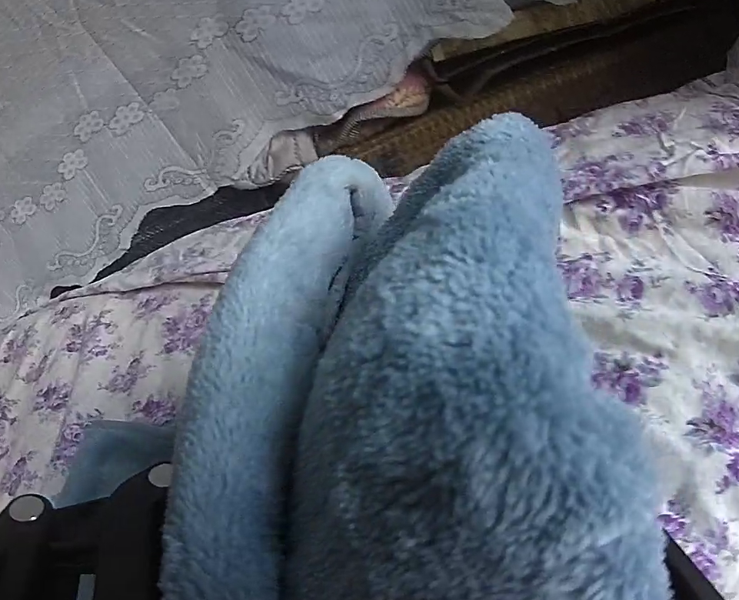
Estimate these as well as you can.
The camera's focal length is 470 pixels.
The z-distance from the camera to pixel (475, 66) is 53.3 centimetres.
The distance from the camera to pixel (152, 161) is 58.1 centimetres.
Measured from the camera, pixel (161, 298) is 47.8 centimetres away.
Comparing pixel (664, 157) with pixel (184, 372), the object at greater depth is pixel (184, 372).
